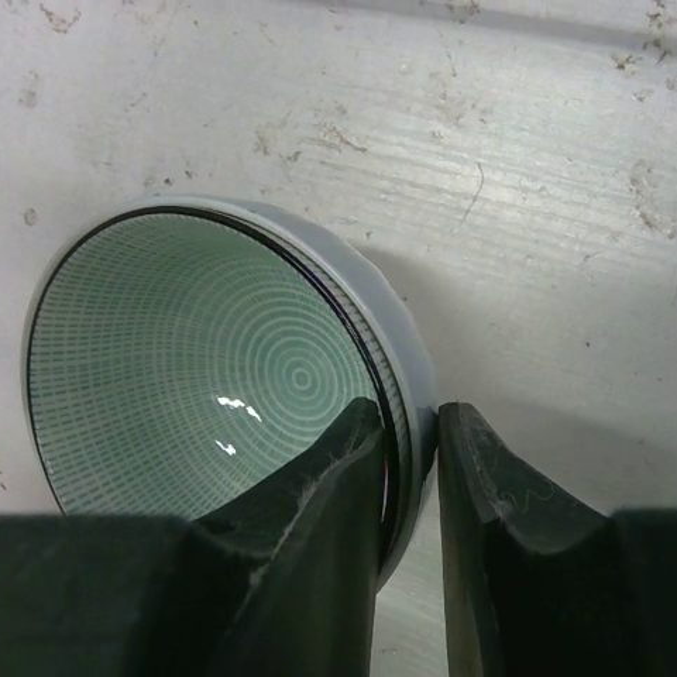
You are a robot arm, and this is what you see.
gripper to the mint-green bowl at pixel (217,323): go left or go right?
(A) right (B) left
B

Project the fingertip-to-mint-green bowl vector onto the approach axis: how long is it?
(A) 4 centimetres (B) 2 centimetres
A

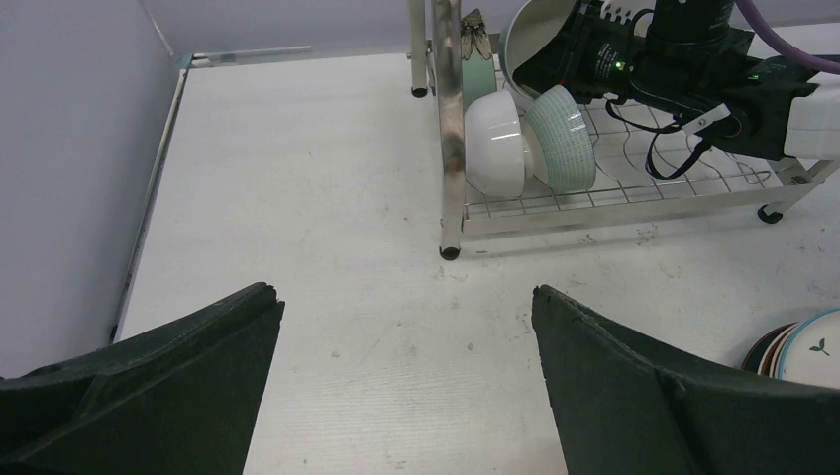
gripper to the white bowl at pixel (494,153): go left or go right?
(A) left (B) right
B

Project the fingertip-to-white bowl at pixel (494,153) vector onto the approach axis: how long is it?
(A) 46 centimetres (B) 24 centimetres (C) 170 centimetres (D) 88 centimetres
B

